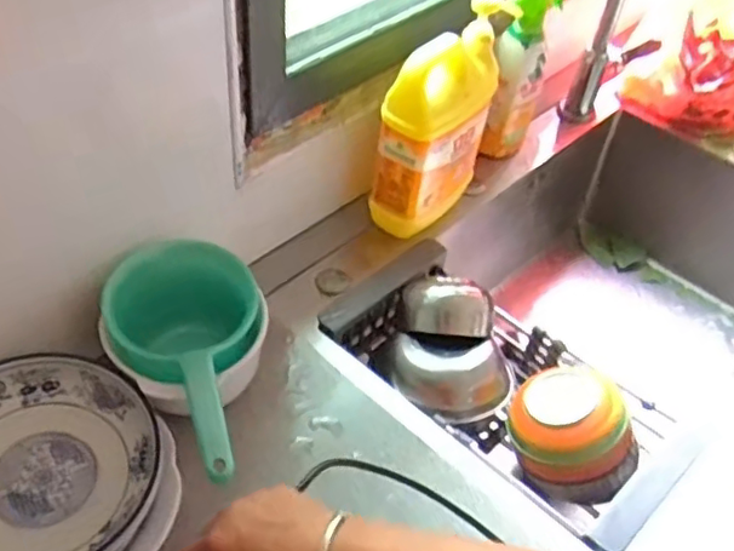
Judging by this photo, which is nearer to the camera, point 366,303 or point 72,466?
point 72,466

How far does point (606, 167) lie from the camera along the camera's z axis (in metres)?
1.163

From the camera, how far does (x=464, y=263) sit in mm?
977

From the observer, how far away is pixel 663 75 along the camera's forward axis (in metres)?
1.039

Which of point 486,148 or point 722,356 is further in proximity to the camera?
point 722,356

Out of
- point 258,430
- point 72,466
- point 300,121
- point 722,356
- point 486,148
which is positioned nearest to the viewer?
point 72,466

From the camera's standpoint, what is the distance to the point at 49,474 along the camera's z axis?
560mm

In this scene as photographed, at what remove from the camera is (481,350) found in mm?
764

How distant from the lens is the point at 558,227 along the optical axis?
1.137 metres

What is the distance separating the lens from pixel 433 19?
0.856m

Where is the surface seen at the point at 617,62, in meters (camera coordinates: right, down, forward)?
(0.343, -0.291, 1.041)

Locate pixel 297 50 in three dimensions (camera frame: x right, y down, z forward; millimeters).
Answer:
(-69, -217, 717)

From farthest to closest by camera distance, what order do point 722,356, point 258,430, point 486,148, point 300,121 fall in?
point 722,356
point 486,148
point 300,121
point 258,430

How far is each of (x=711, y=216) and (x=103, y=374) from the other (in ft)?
2.929

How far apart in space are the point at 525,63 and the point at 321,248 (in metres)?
0.328

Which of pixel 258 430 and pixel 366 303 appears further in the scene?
pixel 366 303

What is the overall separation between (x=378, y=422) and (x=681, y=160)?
0.666 metres

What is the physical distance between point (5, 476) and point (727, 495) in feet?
3.475

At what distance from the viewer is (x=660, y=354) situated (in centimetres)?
113.1

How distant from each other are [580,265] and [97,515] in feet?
2.815

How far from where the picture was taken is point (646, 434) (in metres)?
0.745

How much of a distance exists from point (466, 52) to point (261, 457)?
45.7cm

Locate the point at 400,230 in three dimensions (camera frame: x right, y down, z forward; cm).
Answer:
(3.8, -5.0, 84.6)
